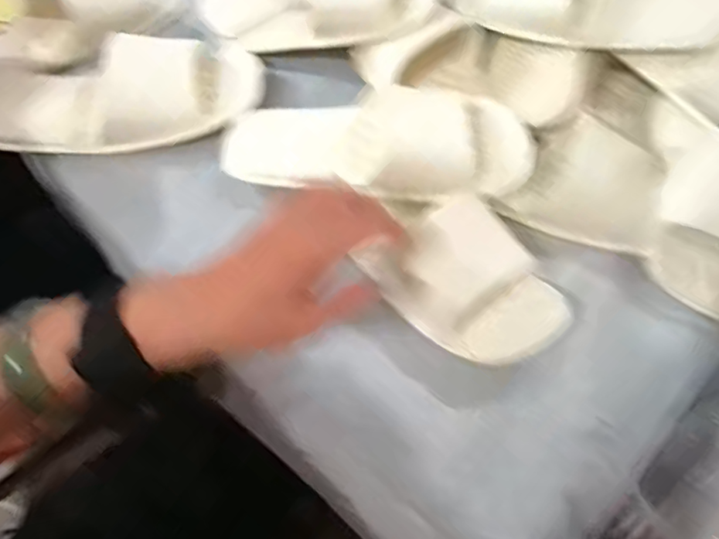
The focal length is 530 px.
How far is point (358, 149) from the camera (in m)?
0.431
